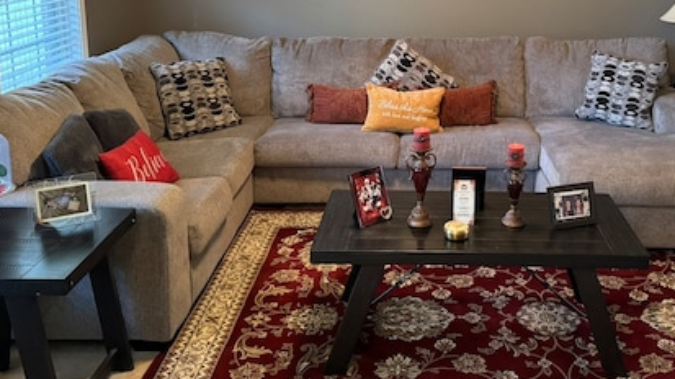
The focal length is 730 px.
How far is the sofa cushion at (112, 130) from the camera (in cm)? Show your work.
Opposite edges: (89, 110), (110, 150)
True size ≈ 18.8 cm
Apparent size = √((110 - 89)² + (150 - 110)²) = 45 px
Distance from the camera = focal length · true size / apparent size = 730 · 18.8 / 45 = 305.0 cm
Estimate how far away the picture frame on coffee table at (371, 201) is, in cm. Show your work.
Opposite edges: (362, 169), (377, 223)
True size ≈ 20.5 cm
Apparent size = √((377 - 362)² + (223 - 169)²) = 56 px
Distance from the camera = focal length · true size / apparent size = 730 · 20.5 / 56 = 267.2 cm
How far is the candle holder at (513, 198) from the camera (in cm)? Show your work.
Opposite edges: (513, 167), (512, 228)
True size ≈ 22.5 cm
Apparent size = √((513 - 512)² + (228 - 167)²) = 61 px
Distance from the camera = focal length · true size / apparent size = 730 · 22.5 / 61 = 269.3 cm
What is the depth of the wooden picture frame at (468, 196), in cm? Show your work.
Opposite edges: (473, 167), (470, 226)
True size ≈ 21.9 cm
Apparent size = √((473 - 470)² + (226 - 167)²) = 59 px
Distance from the camera = focal length · true size / apparent size = 730 · 21.9 / 59 = 271.0 cm
